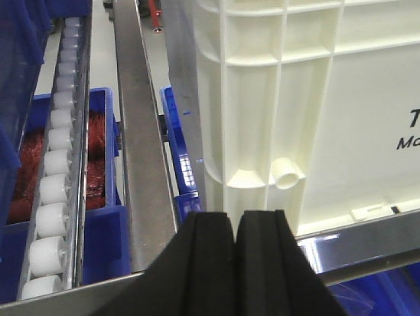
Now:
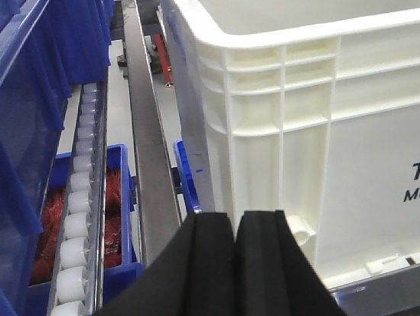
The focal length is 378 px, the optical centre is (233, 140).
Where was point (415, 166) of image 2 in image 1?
[413, 113]
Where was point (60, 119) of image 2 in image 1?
[39, 53]
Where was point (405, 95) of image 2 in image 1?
[415, 31]
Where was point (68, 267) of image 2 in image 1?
[48, 203]
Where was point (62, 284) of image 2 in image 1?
[42, 218]
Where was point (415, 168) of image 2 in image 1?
[413, 114]
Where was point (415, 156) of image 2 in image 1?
[414, 102]
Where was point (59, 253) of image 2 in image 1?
[38, 189]
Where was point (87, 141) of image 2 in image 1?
[69, 77]
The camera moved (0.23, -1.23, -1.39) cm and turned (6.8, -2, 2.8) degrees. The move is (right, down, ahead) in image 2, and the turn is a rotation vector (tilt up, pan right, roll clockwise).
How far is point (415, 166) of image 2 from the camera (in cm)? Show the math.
Same point in image 1: (413, 113)
Lens distortion: small
Corrected for the turn = (413, 113) rotated by (-6.8, 2, -2.8) degrees = (428, 149)
Disparity in y = 149 - 166 = -17 px
Pixels from centre = 149 - 140 = 9 px
Depth = (focal length · move down - pixels from centre · move ahead) / disparity = (378 · (-1.23) - 9 · (-1.39)) / (-17) = (-464.94 - (-12.51)) / (-17) = -452.43 / (-17) = 26.6 cm
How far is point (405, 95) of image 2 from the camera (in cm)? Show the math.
Same point in image 1: (415, 31)
Lens distortion: small
Corrected for the turn = (415, 31) rotated by (-6.8, 2, -2.8) degrees = (422, 68)
Disparity in y = 68 - 95 = -27 px
Pixels from centre = 68 - 140 = -72 px
Depth = (focal length · move down - pixels from centre · move ahead) / disparity = (378 · (-1.23) - (-72) · (-1.39)) / (-27) = (-464.94 - 100.08) / (-27) = -565.02 / (-27) = 20.9 cm
